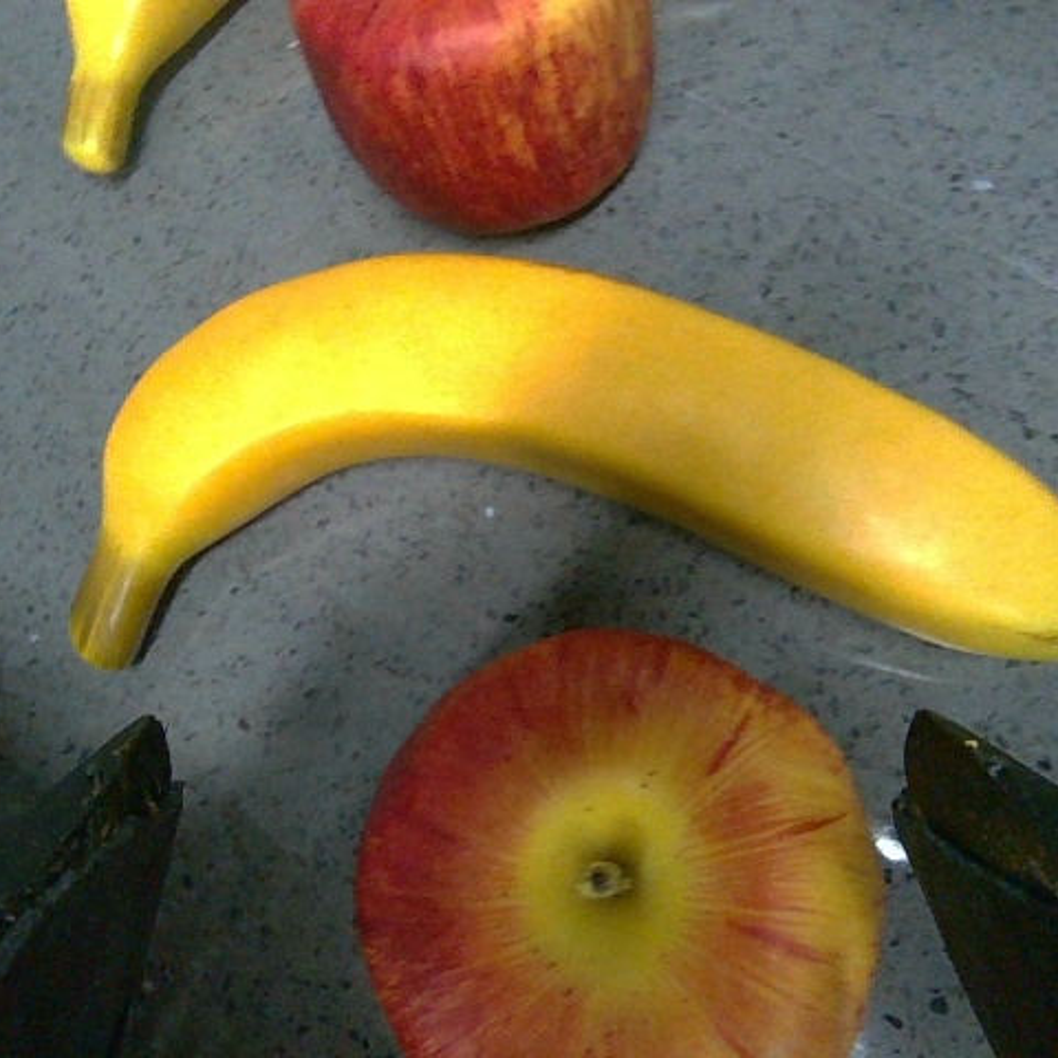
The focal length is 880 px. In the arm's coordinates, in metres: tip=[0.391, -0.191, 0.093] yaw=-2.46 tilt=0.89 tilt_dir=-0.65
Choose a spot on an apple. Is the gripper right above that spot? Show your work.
Apple: at (618, 871)
Where the gripper would land: (530, 735)
Gap right in the image ≈ 0.010 m
Gap up in the image ≈ -0.016 m
Image right, in the arm's axes = (cos(yaw), sin(yaw)) = (cos(-2.46), sin(-2.46)) = (-0.777, -0.630)
Image up, in the arm's axes = (-sin(yaw), cos(yaw)) = (0.630, -0.777)
Move = gap right × image right + gap up × image up = 0.010 × (-0.777, -0.630) + (-0.016) × (0.630, -0.777) = (-0.018, 0.006) m
Goal = tip + move = (0.391, -0.191) + (-0.018, 0.006) = (0.373, -0.185) m
Distance to move = √((-0.018)² + 0.006²) = 0.019 m
Lined up (within 0.02 m)? 0.019 < 0.02, so yes
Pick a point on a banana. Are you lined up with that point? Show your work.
Banana: at (618, 430)
Where the gripper would land: (530, 735)
Gap right in the image ≈ 0.012 m
Gap up in the image ≈ 0.055 m
Image right, in the arm's axes = (cos(yaw), sin(yaw)) = (cos(-2.46), sin(-2.46)) = (-0.777, -0.630)
Image up, in the arm's axes = (-sin(yaw), cos(yaw)) = (0.630, -0.777)
Move = gap right × image right + gap up × image up = 0.012 × (-0.777, -0.630) + 0.055 × (0.630, -0.777) = (0.025, -0.050) m
Goal = tip + move = (0.391, -0.191) + (0.025, -0.050) = (0.416, -0.241) m
Distance to move = √(0.025² + (-0.050)²) = 0.056 m
Lined up (within 0.02 m)? 0.056 ≥ 0.02, so no
